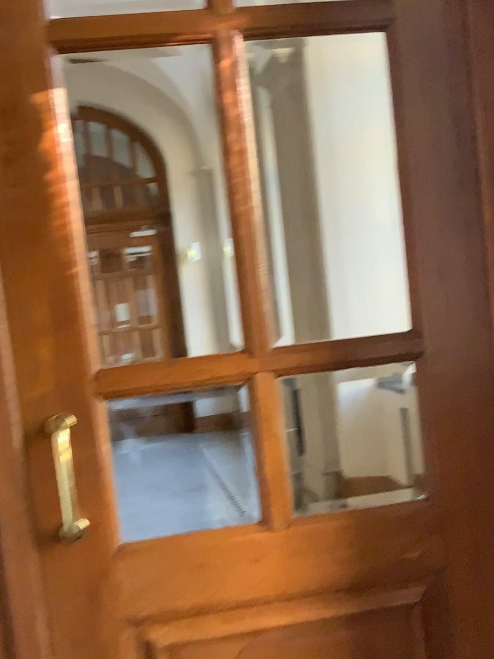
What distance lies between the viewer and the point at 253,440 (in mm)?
1578

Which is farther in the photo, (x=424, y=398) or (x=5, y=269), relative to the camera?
(x=424, y=398)

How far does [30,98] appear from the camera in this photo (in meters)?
1.47

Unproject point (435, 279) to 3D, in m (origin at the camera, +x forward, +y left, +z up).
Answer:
(1.63, -0.41, 0.11)

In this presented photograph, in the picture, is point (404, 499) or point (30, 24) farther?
point (404, 499)

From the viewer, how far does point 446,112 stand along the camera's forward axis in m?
1.63

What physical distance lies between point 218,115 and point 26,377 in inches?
26.2

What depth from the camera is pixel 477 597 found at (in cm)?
166

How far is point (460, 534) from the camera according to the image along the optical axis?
1.65 metres

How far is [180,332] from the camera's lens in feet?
5.21

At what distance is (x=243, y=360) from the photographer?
5.15 feet

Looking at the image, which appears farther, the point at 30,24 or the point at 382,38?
the point at 382,38

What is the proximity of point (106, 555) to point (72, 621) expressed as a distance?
15 centimetres

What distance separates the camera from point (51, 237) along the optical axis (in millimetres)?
1486

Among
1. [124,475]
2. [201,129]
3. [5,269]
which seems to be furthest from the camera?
[201,129]

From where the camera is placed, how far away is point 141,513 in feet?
5.08

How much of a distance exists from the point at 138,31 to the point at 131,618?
1209mm

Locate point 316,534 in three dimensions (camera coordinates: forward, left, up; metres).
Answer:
(1.59, -0.15, -0.44)

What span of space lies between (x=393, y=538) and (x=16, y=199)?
1.07m

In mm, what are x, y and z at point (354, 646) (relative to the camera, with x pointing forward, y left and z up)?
(1626, -240, -703)

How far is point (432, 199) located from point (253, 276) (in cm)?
42

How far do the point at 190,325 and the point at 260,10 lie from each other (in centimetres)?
99

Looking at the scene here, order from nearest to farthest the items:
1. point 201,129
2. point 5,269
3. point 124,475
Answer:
point 5,269, point 124,475, point 201,129
